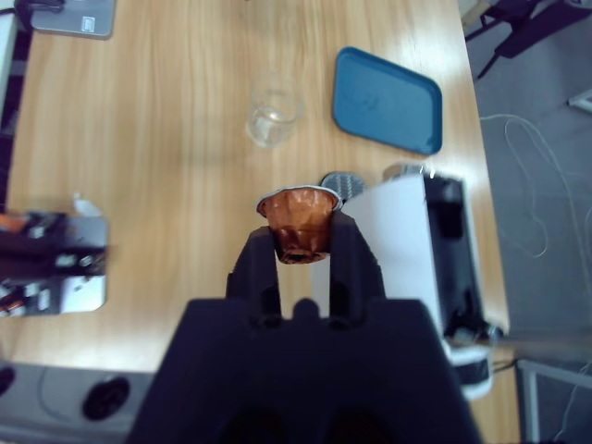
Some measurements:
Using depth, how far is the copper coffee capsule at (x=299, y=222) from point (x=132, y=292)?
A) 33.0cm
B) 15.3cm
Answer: A) 33.0cm
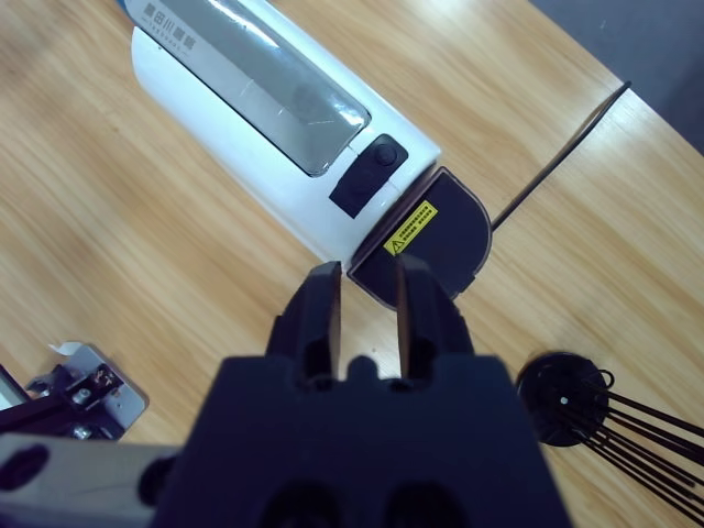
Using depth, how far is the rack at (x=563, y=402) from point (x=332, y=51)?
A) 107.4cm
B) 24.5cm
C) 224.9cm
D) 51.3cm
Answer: D) 51.3cm
